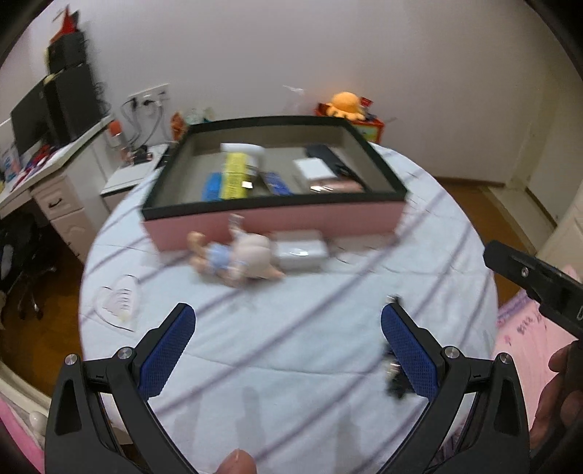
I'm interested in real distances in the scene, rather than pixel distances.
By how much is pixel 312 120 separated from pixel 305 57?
87.0cm

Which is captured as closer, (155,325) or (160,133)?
(155,325)

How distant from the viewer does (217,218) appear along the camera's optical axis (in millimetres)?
203

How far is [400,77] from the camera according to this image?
37.50 inches

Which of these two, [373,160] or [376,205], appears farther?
[373,160]

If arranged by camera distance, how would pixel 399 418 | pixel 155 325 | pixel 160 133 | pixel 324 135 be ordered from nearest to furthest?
pixel 399 418 < pixel 155 325 < pixel 324 135 < pixel 160 133

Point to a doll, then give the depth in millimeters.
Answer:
[232,259], 194 millimeters

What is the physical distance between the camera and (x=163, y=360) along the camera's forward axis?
70 mm

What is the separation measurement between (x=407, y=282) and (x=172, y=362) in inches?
8.33

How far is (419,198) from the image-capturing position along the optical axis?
292 mm

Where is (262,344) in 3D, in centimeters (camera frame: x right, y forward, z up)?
(-1.9, 16.5, -8.3)

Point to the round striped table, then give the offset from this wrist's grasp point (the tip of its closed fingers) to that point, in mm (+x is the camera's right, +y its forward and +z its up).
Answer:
(327, 291), offset (38, 68, -12)

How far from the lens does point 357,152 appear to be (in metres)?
0.325

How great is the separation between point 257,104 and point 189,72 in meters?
0.418

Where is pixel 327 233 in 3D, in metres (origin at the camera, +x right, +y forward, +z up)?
(0.044, 0.235, 0.007)

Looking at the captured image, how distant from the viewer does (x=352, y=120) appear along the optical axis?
94.2 centimetres

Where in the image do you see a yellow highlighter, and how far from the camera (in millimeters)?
[235, 174], 248 millimeters

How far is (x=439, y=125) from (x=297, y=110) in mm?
1101

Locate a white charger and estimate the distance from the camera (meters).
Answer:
[315, 170], 0.286 meters

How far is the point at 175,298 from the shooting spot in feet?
0.617

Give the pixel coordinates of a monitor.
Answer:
[29, 117]

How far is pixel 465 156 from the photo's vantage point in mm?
1427

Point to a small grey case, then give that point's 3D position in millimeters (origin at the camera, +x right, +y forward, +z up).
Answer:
(300, 249), at (14, 210, -9)
